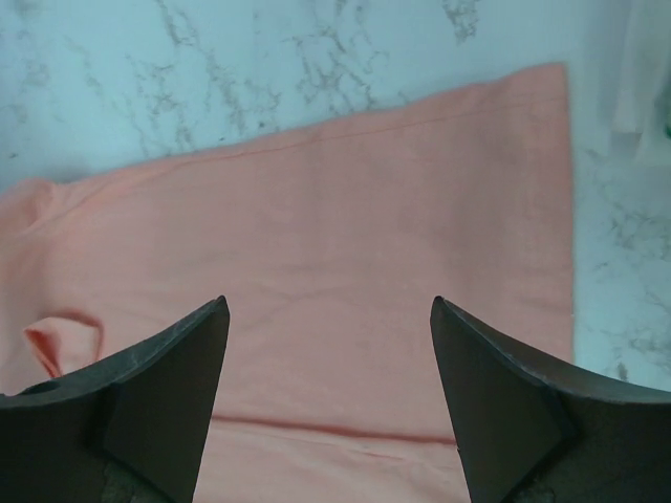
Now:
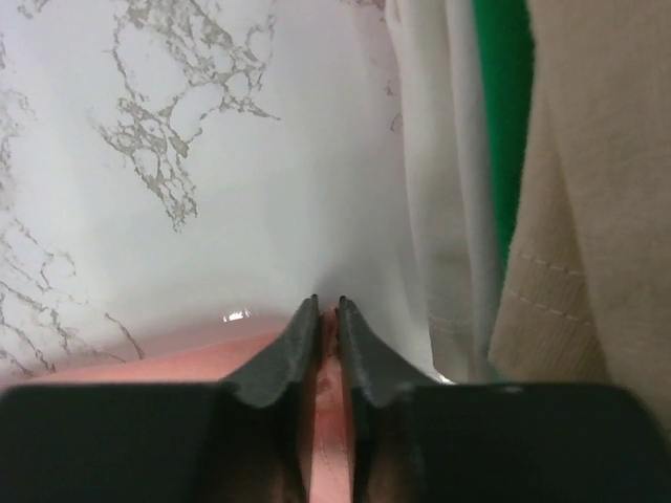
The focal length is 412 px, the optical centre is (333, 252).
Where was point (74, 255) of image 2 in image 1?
[391, 53]
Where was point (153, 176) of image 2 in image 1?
[453, 10]
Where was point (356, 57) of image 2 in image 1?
out of view
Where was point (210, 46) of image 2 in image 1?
out of view
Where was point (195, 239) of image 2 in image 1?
[468, 51]
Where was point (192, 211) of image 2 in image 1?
[471, 34]
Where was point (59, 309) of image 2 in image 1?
[372, 85]
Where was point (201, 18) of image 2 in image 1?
out of view
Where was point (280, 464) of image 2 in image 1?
on the gripper
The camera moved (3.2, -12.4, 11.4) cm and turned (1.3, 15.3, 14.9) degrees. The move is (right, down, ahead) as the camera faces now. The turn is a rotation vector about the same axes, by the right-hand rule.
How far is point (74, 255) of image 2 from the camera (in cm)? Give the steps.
In image 1: (391, 53)
Lens distortion: small
With the camera's turn undone = (391, 53) rotated by (-1.3, -15.3, -14.9) degrees = (229, 68)
Shift in y = 68 − 255 = -187 px
Pixels from centre = 68 − 252 = -184 px
Depth = (focal length × move down − pixels from centre × move ahead) ÷ shift = (412 × (-12.4) − (-184) × 11.4) ÷ (-187) = (-5108.8 − (-2097.6)) ÷ (-187) = -3011.2 ÷ (-187) = 16.1 cm
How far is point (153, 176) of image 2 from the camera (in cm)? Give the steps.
In image 1: (453, 10)
Lens distortion: small
With the camera's turn undone = (453, 10) rotated by (-1.3, -15.3, -14.9) degrees = (278, 19)
Shift in y = 19 − 176 = -157 px
Pixels from centre = 19 − 252 = -233 px
Depth = (focal length × move down − pixels from centre × move ahead) ÷ shift = (412 × (-12.4) − (-233) × 11.4) ÷ (-157) = (-5108.8 − (-2656.2)) ÷ (-157) = -2452.6 ÷ (-157) = 15.6 cm
